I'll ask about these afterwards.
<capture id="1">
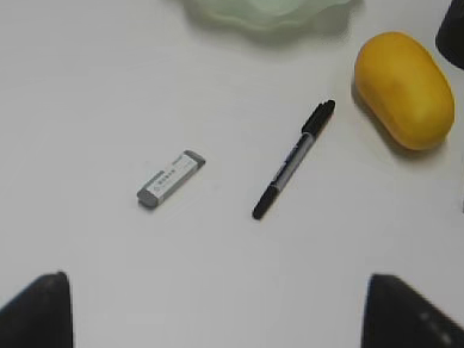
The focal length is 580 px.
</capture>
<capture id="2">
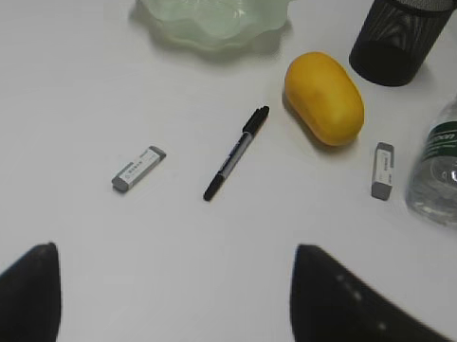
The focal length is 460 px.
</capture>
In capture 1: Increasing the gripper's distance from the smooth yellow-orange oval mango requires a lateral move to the left.
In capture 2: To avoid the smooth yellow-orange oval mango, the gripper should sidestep left.
